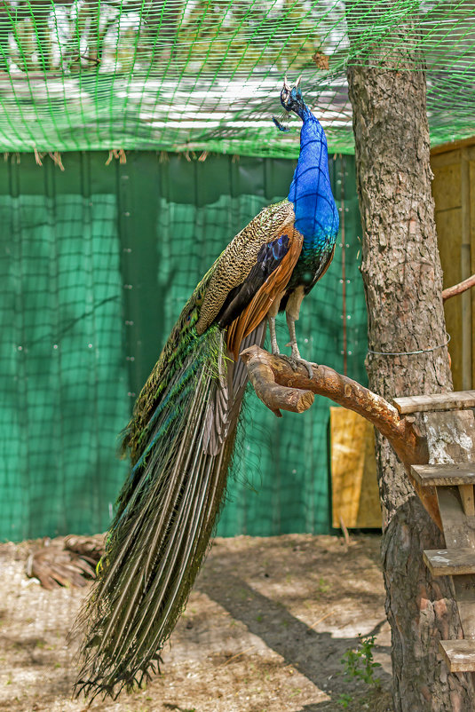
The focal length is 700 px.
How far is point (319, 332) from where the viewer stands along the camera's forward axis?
5418 millimetres

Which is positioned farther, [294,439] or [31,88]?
[294,439]

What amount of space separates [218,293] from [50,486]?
300 cm

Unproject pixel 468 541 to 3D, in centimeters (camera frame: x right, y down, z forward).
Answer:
(67, 54, 204)

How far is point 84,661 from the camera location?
2727mm

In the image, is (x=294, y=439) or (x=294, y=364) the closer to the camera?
(x=294, y=364)

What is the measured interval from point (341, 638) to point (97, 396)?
2.47 metres

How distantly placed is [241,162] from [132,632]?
3.67 meters

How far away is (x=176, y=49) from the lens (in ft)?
10.7

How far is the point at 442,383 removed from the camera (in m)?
3.03

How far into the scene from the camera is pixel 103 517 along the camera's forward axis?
17.3 ft

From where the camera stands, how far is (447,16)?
10.3ft

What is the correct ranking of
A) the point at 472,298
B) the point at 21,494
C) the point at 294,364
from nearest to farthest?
the point at 294,364 < the point at 472,298 < the point at 21,494

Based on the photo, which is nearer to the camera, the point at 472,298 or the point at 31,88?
the point at 31,88

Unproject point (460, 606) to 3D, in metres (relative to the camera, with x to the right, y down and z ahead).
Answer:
(0.61, 0.69, 1.91)

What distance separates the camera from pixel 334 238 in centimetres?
292

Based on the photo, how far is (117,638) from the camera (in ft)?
8.91

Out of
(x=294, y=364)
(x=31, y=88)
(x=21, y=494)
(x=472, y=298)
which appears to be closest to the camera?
(x=294, y=364)

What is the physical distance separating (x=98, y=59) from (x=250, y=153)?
203 cm

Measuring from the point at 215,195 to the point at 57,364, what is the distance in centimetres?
175

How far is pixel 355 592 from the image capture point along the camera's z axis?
14.9 feet

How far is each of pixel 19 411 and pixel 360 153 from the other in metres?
3.28

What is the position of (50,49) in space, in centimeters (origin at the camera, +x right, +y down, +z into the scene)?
(-86, -141, 322)
